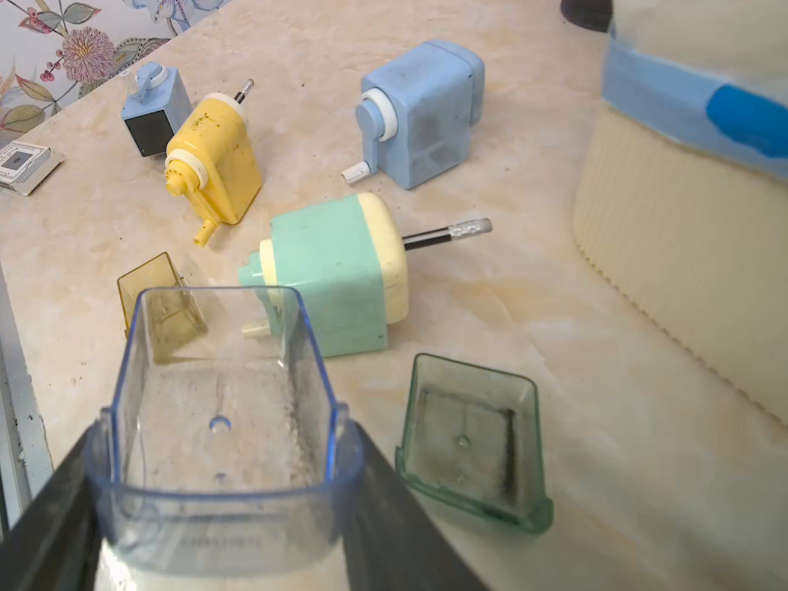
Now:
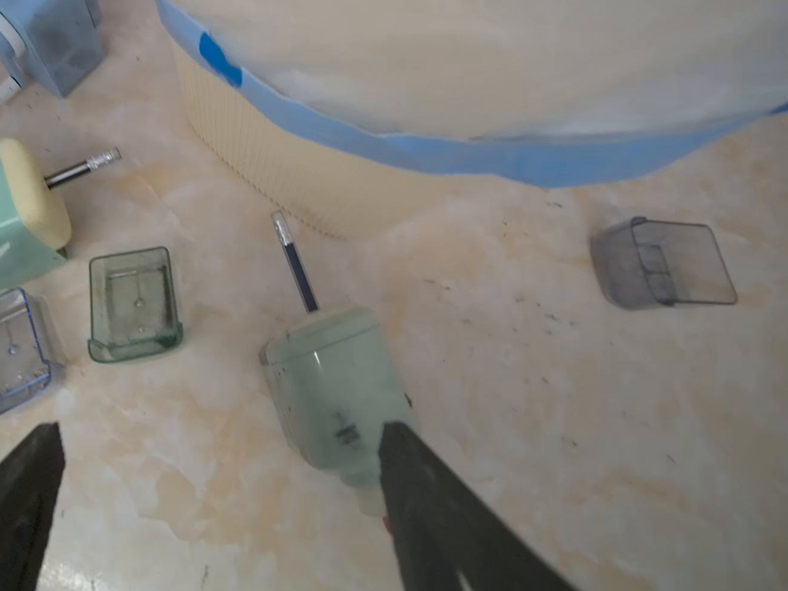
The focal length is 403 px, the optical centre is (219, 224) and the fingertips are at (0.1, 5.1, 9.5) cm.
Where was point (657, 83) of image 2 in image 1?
out of view
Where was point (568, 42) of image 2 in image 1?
out of view
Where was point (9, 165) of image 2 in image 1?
[371, 214]
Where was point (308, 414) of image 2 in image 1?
out of view
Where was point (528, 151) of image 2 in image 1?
out of view
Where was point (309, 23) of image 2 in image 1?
out of view
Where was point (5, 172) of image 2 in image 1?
[366, 219]
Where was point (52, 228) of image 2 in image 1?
[400, 292]
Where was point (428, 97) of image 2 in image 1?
out of view
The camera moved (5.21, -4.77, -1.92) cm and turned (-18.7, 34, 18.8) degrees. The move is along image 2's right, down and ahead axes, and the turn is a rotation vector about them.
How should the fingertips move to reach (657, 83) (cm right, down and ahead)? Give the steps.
Match in image 1: out of view, so can't triangulate
Estimated depth ≈ 10.2 cm
Right of the camera ≈ 11.1 cm
Down from the camera ≈ -3.3 cm
Offset = (right, down, depth) - fingertips = (11.1, -3.3, 10.2) - (0.1, 5.1, 9.5) = (11.0, -8.4, 0.7) cm
Between the fingers? no
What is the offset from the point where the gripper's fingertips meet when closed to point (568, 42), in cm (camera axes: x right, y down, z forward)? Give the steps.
Match in image 1: out of view, so can't triangulate
Estimated depth ≈ 9.8 cm
Right of the camera ≈ 8.5 cm
Down from the camera ≈ -4.1 cm
Offset = (right, down, depth) - fingertips = (8.5, -4.1, 9.8) - (0.1, 5.1, 9.5) = (8.4, -9.2, 0.3) cm
Between the fingers? no
